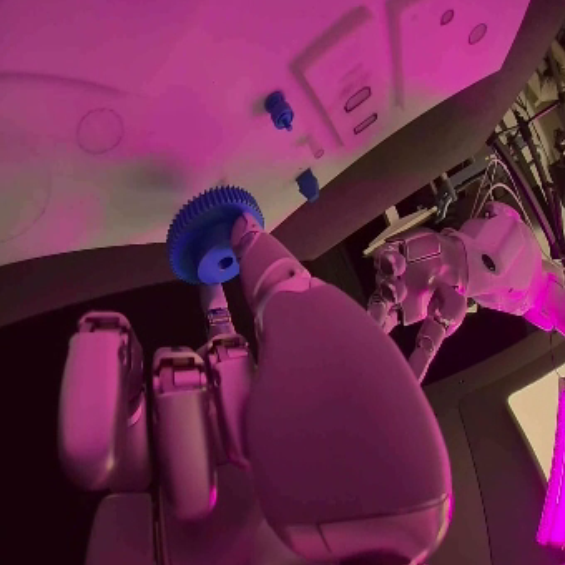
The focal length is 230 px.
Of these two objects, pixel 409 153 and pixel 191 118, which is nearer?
pixel 191 118

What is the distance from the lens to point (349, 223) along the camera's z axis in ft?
1.86

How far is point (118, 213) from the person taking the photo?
133 millimetres

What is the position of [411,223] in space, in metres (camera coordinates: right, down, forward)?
(0.845, -0.333, 1.344)

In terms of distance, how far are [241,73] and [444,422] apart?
2600mm

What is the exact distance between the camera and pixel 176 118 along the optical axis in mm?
106

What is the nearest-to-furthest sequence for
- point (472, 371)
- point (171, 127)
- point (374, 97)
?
point (171, 127), point (374, 97), point (472, 371)

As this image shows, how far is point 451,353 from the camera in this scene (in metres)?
2.31

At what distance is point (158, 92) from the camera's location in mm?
87

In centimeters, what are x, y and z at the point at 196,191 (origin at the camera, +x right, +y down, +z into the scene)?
(-6.8, -6.0, 17.0)

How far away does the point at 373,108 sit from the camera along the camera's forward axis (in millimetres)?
170

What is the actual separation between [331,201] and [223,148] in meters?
0.25

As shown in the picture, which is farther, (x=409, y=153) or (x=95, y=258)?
(x=409, y=153)

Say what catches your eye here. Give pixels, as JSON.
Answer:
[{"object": "gear", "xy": [215, 236]}]

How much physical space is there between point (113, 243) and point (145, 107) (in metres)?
0.10

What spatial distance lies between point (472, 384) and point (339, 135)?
288.1cm

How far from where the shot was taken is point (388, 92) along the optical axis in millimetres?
157

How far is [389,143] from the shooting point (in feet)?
0.84
